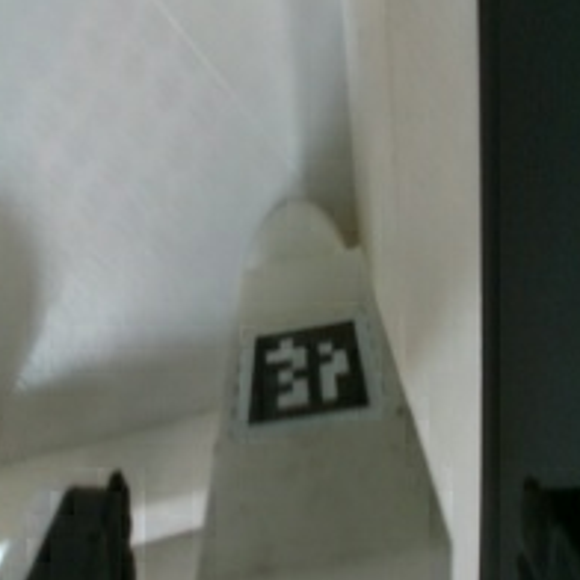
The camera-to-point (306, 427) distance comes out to 8 centimeters.
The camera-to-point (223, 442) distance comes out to 8 centimeters.
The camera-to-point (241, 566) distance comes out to 6 centimeters.
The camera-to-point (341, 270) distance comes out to 11 centimeters.
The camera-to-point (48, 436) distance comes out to 16 centimeters.
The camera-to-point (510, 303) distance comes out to 16 centimeters.
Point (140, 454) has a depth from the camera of 15 centimeters.
